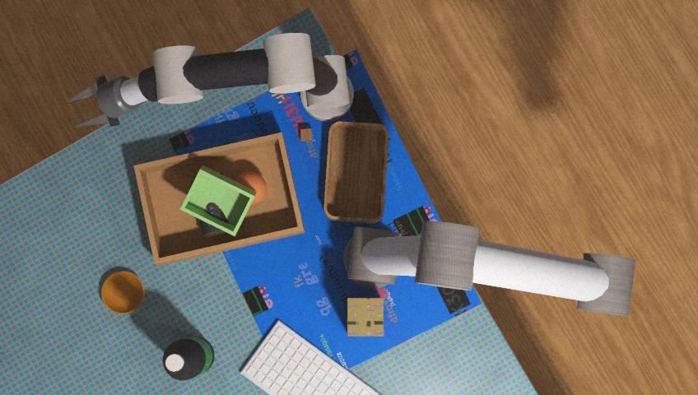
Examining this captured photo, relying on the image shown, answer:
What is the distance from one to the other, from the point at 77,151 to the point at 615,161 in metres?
1.585

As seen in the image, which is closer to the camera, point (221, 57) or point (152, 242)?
point (221, 57)

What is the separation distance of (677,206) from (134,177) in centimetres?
162.9

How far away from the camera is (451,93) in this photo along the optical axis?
11.052 feet

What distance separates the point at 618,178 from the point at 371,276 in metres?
1.339

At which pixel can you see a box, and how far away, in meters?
(365, 317), 2.225 meters

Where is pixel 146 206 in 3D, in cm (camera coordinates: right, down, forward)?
(-40.0, 1.9, 235.8)

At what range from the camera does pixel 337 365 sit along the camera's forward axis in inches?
94.13

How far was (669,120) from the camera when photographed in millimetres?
3362

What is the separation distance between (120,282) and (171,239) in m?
0.134

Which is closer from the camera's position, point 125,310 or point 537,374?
point 125,310

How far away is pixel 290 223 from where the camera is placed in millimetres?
2427

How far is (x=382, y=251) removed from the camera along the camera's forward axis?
2.121 metres

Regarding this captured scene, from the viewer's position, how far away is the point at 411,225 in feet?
7.973

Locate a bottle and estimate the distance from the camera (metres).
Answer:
(188, 358), 2.173 metres

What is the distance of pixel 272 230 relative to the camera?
242.6 centimetres

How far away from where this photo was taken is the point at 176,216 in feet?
7.967

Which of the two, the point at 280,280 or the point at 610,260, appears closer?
the point at 610,260

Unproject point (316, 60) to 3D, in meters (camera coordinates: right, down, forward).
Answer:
(-0.059, -0.247, 2.161)
